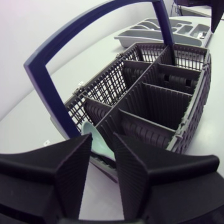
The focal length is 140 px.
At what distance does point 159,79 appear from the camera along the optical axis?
0.21 m

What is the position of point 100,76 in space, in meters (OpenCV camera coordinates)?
(-0.017, -0.055, 0.217)

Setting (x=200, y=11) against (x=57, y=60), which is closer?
(x=57, y=60)

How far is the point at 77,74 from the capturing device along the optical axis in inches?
20.50

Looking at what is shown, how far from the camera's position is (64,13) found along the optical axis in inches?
22.13

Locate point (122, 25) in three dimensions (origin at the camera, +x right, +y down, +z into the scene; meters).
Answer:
(0.081, -0.600, 0.855)

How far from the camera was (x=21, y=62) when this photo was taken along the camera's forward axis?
51.1 centimetres

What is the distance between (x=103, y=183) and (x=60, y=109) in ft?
0.56

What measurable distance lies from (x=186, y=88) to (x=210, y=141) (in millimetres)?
104

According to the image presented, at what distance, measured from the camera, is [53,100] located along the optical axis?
0.09m

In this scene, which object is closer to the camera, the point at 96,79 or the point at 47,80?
the point at 47,80

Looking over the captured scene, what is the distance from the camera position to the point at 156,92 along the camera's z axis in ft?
0.56

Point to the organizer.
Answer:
(152, 28)

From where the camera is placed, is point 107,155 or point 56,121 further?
point 107,155

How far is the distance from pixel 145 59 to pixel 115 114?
0.17 meters

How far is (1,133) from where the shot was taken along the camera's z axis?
0.43 meters

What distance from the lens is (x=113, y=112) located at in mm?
155

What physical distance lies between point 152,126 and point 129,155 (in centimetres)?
8.4
